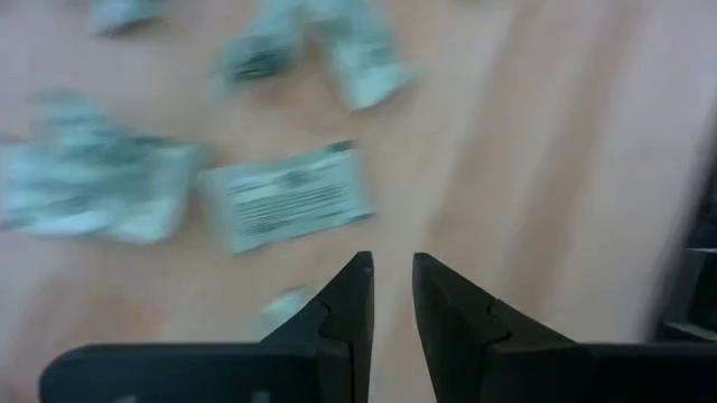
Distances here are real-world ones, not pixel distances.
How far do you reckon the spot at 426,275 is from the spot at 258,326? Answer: approx. 93 mm
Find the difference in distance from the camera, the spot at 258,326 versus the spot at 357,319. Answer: approx. 86 mm
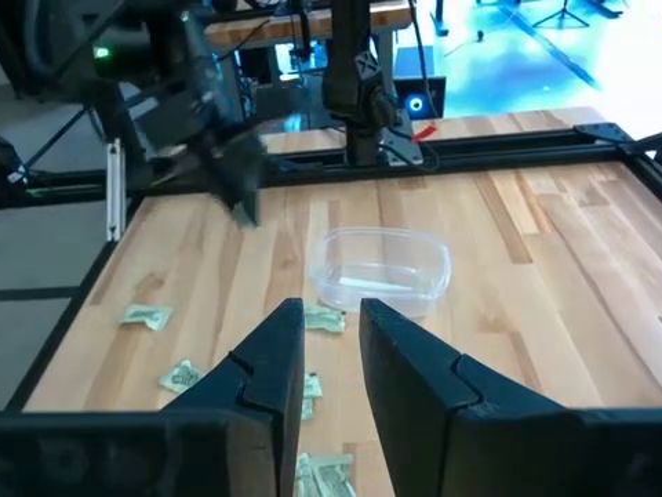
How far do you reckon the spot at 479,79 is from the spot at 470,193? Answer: approx. 2813 mm
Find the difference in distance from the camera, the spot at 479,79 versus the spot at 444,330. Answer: approx. 2650 mm
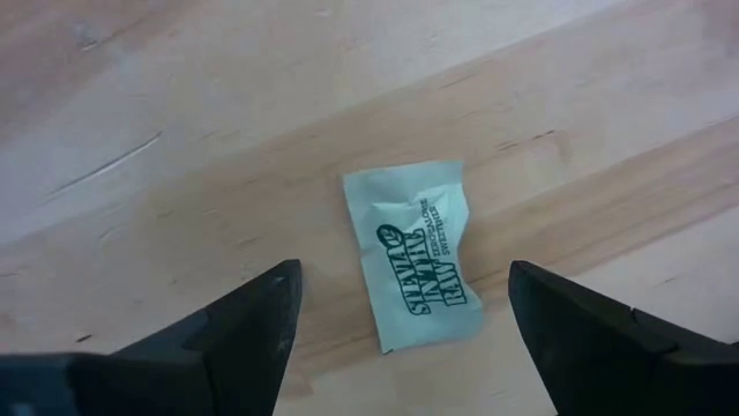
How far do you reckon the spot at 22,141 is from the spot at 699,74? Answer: approx. 177 mm
